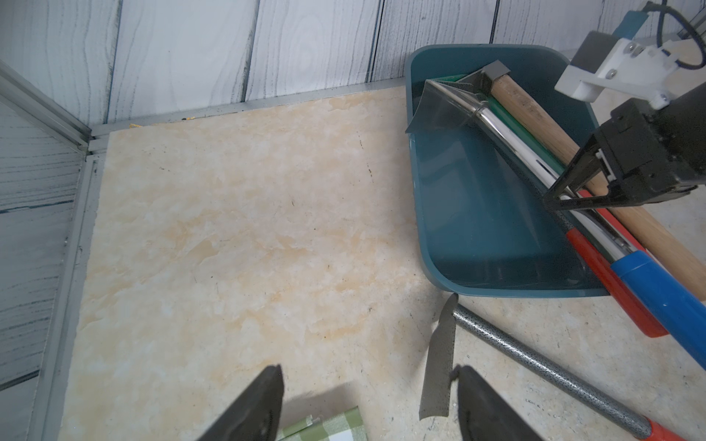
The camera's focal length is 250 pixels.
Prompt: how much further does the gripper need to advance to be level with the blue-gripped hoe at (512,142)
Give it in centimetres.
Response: 25.8 centimetres forward.

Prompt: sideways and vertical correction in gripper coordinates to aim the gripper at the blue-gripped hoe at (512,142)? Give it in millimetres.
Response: The gripper should go 185 millimetres right and 45 millimetres up.

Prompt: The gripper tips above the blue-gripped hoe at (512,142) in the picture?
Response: No.

